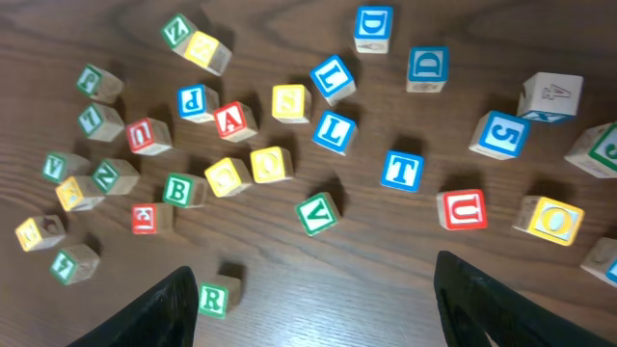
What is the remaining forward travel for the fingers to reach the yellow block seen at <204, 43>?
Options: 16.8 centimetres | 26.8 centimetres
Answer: 26.8 centimetres
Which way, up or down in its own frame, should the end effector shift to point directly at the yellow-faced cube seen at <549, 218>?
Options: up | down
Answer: down
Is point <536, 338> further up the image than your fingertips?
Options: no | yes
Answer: no
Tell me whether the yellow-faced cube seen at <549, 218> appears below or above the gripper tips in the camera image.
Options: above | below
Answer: above
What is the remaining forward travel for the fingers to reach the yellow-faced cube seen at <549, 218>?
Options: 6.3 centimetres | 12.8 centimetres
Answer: 12.8 centimetres
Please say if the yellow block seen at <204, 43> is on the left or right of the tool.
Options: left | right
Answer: left
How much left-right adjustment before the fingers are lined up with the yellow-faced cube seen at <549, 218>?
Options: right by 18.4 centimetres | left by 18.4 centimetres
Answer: right by 18.4 centimetres
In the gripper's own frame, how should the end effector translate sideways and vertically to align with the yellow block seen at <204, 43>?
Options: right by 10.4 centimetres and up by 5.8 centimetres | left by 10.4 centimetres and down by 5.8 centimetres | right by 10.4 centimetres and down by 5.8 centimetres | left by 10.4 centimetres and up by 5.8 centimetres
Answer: left by 10.4 centimetres and up by 5.8 centimetres
